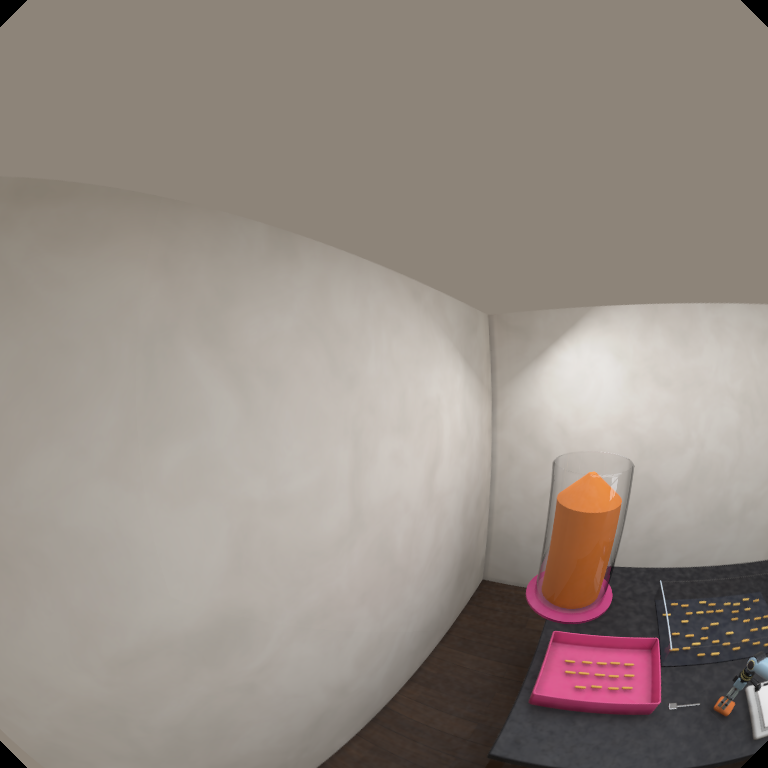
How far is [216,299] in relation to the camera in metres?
0.692

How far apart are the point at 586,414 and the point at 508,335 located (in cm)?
89.5

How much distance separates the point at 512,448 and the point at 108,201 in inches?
109.45

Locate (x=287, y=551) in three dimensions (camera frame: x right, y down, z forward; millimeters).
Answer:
(-296, 514, 846)

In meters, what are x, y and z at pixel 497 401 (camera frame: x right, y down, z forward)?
(0.939, 0.145, 2.498)

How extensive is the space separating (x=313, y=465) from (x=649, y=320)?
2432mm

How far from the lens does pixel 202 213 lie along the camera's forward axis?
0.632 m

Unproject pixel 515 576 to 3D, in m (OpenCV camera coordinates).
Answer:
(1.230, 1.800, 2.398)

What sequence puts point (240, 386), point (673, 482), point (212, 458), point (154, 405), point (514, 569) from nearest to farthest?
point (154, 405), point (212, 458), point (240, 386), point (673, 482), point (514, 569)

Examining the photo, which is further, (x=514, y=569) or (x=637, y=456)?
(x=514, y=569)

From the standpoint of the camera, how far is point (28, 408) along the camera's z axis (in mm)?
322

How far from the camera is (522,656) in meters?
1.511

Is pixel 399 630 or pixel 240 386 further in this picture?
pixel 399 630

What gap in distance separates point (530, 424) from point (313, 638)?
2138mm

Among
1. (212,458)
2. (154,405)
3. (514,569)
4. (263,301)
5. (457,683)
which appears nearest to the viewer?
(154,405)

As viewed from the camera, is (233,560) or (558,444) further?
(558,444)

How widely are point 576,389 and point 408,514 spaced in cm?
162.8

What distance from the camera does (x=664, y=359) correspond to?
1675 millimetres

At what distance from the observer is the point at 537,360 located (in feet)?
7.496

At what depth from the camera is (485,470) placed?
241.7cm

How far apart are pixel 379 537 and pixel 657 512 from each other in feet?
7.403

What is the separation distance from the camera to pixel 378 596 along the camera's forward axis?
1.217m

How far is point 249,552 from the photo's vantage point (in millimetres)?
738
